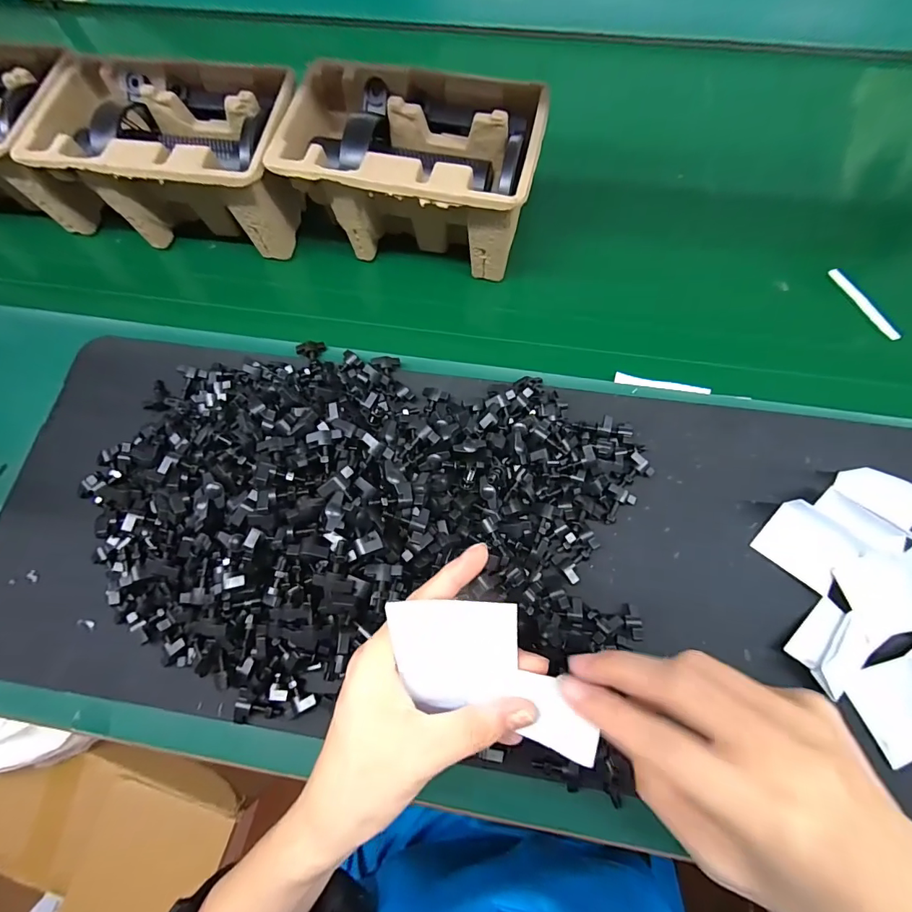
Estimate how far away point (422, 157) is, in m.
0.377
